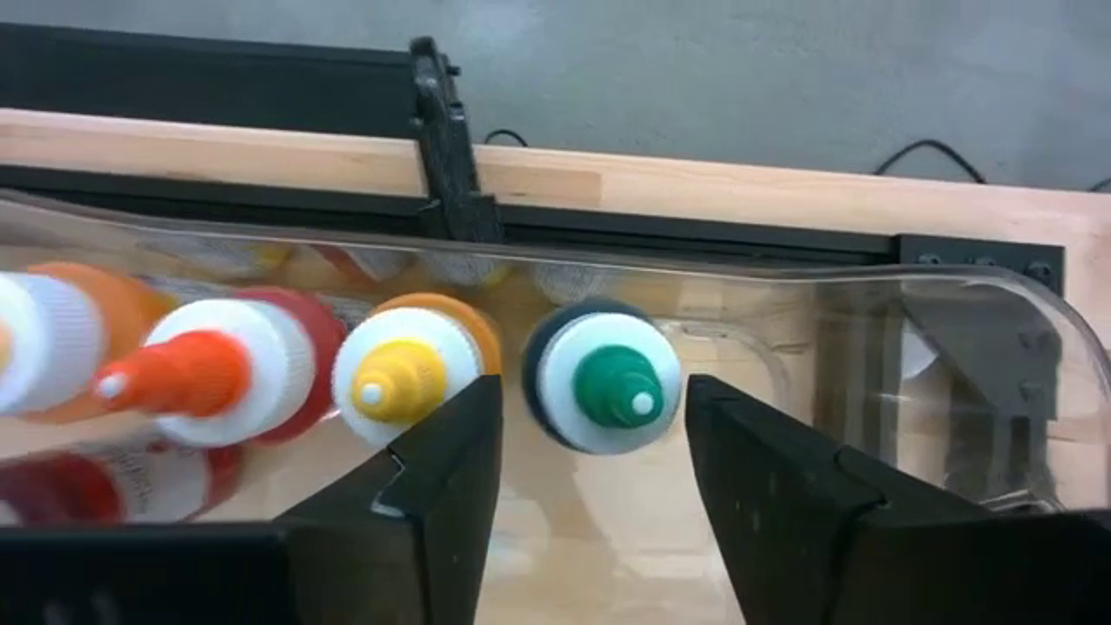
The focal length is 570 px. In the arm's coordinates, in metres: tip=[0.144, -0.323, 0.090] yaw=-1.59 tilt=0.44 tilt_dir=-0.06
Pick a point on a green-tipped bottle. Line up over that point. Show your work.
Green-tipped bottle: pixel (601, 386)
Going straight down, the gripper lands at: (606, 406)
Offset right in the picture ≈ -0.002 m
Offset up in the picture ≈ 0.005 m
Picture right, in the arm's axes = (cos(yaw), sin(yaw)) = (cos(-1.59), sin(-1.59)) = (-0.019, -1.000)
Picture up, in the arm's axes = (-sin(yaw), cos(yaw)) = (1.000, -0.019)
Move = offset right × picture right + offset up × picture up = -0.002 × (-0.019, -1.000) + 0.005 × (1.000, -0.019) = (0.005, 0.002) m
Target = tip + move = (0.144, -0.323) + (0.005, 0.002) = (0.149, -0.321) m
Distance to move = √(0.005² + 0.002²) = 0.005 m
Lined up before moving (within 0.02 m)? 0.005 < 0.02, so yes
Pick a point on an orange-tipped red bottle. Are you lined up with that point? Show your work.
Orange-tipped red bottle: pixel (226, 368)
Going straight down, the gripper lands at: (606, 406)
Offset right in the picture ≈ -0.066 m
Offset up in the picture ≈ 0.008 m
Picture right, in the arm's axes = (cos(yaw), sin(yaw)) = (cos(-1.59), sin(-1.59)) = (-0.019, -1.000)
Picture up, in the arm's axes = (-sin(yaw), cos(yaw)) = (1.000, -0.019)
Move = offset right × picture right + offset up × picture up = -0.066 × (-0.019, -1.000) + 0.008 × (1.000, -0.019) = (0.009, 0.066) m
Target = tip + move = (0.144, -0.323) + (0.009, 0.066) = (0.153, -0.257) m
Distance to move = √(0.009² + 0.066²) = 0.067 m
Lined up (within 0.02 m)? 0.067 ≥ 0.02, so no
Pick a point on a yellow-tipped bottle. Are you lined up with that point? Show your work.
Yellow-tipped bottle: pixel (405, 363)
Going straight down, the gripper lands at: (606, 406)
Offset right in the picture ≈ -0.035 m
Offset up in the picture ≈ 0.008 m
Picture right, in the arm's axes = (cos(yaw), sin(yaw)) = (cos(-1.59), sin(-1.59)) = (-0.019, -1.000)
Picture up, in the arm's axes = (-sin(yaw), cos(yaw)) = (1.000, -0.019)
Move = offset right × picture right + offset up × picture up = -0.035 × (-0.019, -1.000) + 0.008 × (1.000, -0.019) = (0.009, 0.035) m
Target = tip + move = (0.144, -0.323) + (0.009, 0.035) = (0.153, -0.288) m
Distance to move = √(0.009² + 0.035²) = 0.036 m
Lined up (within 0.02 m)? 0.036 ≥ 0.02, so no
